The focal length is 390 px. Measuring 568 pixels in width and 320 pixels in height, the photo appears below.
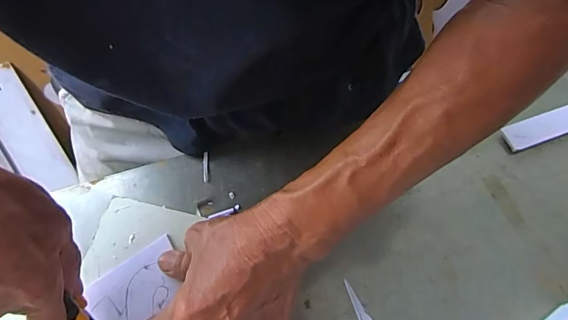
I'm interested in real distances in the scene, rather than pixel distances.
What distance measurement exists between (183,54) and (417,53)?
0.789 ft

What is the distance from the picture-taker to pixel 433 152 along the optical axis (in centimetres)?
24.2

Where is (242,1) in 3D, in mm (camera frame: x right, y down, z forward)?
(-22, -85, 210)

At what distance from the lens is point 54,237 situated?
24.9cm

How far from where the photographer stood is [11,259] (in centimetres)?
22.7

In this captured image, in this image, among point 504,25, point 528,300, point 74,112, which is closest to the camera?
point 504,25

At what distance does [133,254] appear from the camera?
341 millimetres

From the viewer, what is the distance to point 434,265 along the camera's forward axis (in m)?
0.352

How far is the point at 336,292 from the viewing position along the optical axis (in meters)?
0.337

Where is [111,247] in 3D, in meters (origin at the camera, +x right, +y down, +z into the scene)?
(-0.149, 0.075, 0.345)

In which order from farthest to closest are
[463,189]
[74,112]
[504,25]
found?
[74,112]
[463,189]
[504,25]

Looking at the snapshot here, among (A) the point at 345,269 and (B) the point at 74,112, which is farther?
(B) the point at 74,112

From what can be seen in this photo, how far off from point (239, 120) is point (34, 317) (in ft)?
0.627

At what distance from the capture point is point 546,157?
1.330 feet

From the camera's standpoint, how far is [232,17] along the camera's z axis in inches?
8.55

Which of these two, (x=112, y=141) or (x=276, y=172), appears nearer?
(x=276, y=172)

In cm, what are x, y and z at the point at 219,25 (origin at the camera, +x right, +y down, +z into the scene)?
(-3.7, -7.6, 22.3)

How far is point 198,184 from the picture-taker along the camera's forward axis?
378mm

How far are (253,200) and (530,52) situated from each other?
0.811 ft

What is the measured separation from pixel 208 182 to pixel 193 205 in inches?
1.04

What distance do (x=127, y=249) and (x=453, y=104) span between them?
283mm

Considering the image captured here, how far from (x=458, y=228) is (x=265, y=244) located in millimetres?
203

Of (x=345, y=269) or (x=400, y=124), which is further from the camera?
(x=345, y=269)
